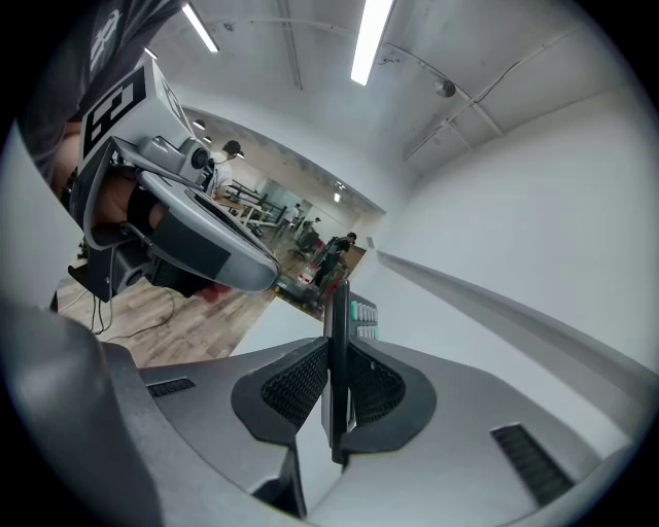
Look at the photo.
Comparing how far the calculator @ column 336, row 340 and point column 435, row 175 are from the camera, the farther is point column 435, row 175.
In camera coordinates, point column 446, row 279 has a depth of 80 centimetres.
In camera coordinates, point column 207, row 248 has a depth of 7 centimetres.
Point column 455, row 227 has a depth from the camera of 80 centimetres.
